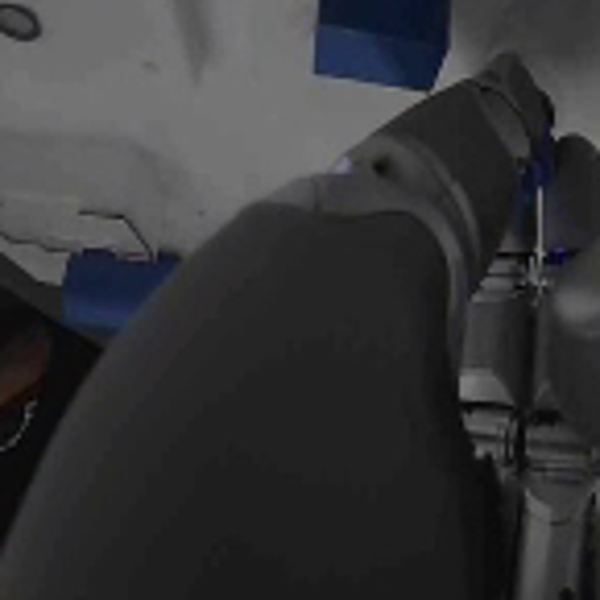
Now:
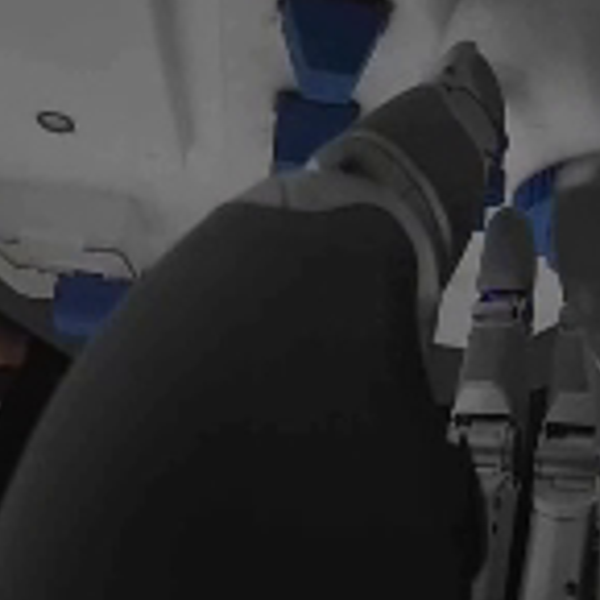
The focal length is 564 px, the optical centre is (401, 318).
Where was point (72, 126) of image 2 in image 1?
[39, 28]
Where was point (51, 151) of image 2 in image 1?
[25, 75]
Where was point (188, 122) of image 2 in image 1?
[198, 15]
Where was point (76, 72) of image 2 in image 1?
out of view
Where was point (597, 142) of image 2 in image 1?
out of view
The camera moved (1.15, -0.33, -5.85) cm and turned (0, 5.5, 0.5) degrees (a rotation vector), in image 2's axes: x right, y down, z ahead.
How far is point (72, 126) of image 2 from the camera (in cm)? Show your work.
Same point in image 1: (39, 28)
Lens distortion: too large to triangulate
Depth by eye ~ 15.5 cm
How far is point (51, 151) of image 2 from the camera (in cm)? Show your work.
Same point in image 1: (25, 75)
Lens distortion: too large to triangulate
Depth by eye ~ 17.0 cm
